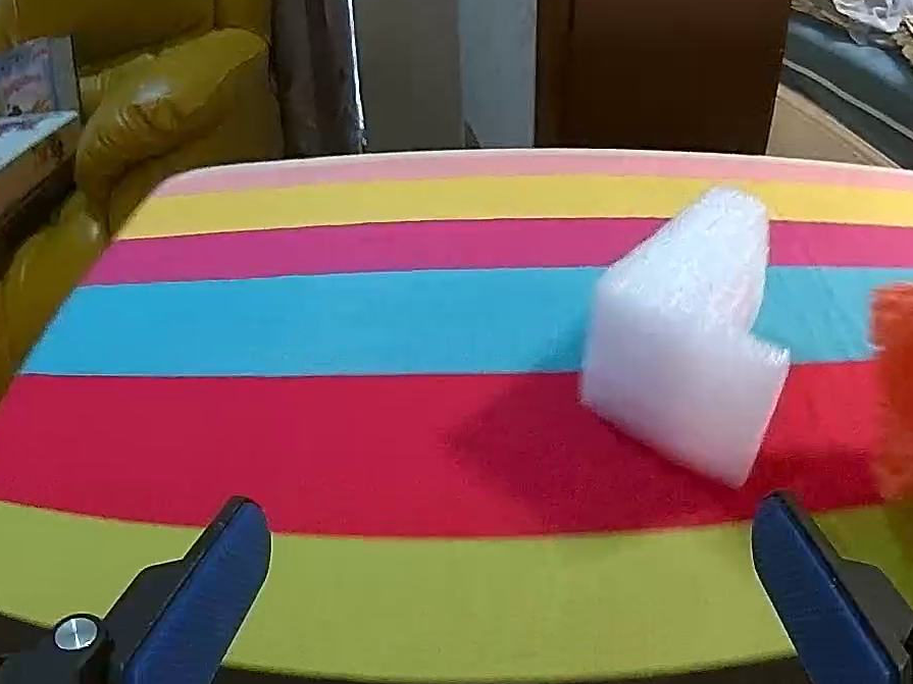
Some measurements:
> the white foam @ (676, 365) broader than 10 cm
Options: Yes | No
No
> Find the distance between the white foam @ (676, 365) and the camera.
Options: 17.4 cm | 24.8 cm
17.4 cm
